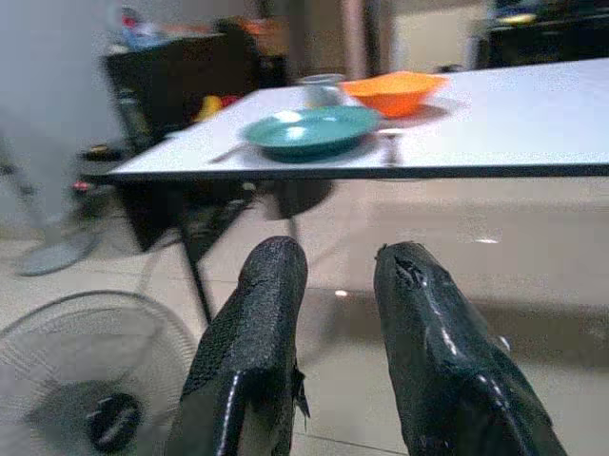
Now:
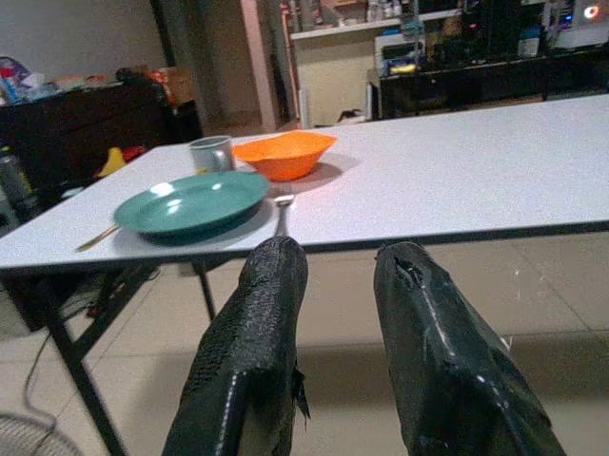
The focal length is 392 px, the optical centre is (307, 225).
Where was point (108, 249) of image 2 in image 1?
[236, 162]
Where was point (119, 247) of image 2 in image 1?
[245, 162]
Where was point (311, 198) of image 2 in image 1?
[416, 132]
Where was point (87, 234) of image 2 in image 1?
[213, 153]
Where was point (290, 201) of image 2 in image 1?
[395, 134]
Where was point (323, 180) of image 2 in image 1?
[426, 119]
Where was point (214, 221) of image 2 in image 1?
[331, 143]
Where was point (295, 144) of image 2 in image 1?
[403, 83]
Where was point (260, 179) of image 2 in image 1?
[369, 112]
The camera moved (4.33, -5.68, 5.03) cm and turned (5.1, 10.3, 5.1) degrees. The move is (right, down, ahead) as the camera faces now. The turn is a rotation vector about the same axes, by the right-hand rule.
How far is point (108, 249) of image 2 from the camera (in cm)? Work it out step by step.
In image 1: (236, 162)
Lens distortion: small
Without the rotation = (236, 162) rotated by (-5.1, -10.3, -5.1) degrees = (157, 205)
Disparity in x = 157 - 108 = 49 px
Pixels from centre = 157 - 307 = -150 px
Depth = (focal length * move right - pixels from centre * move ahead) / disparity = (392 * 4.33 - (-150) * 5.03) / 49 = (1697.36 - (-754.5)) / 49 = 2451.86 / 49 = 50.0 cm
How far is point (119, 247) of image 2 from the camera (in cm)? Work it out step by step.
In image 1: (245, 162)
Lens distortion: small
Without the rotation = (245, 162) rotated by (-5.1, -10.3, -5.1) degrees = (167, 204)
Disparity in x = 167 - 119 = 48 px
Pixels from centre = 167 - 307 = -140 px
Depth = (focal length * move right - pixels from centre * move ahead) / disparity = (392 * 4.33 - (-140) * 5.03) / 48 = (1697.36 - (-704.2)) / 48 = 2401.56 / 48 = 50.0 cm
